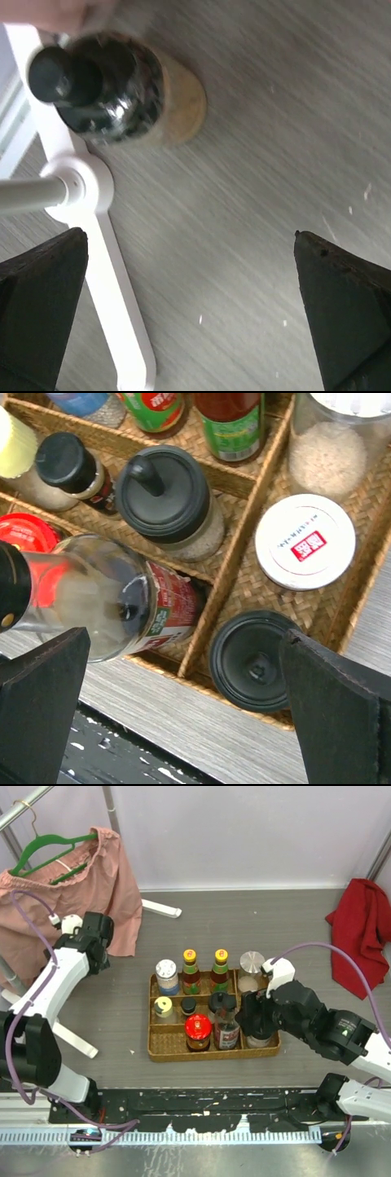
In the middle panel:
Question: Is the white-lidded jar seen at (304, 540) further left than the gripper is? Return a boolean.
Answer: false

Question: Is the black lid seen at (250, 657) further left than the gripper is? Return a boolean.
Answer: false

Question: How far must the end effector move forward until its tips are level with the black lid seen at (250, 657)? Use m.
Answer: 0.023 m ahead.

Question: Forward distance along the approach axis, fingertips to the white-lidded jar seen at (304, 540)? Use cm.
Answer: 8.5 cm or so.

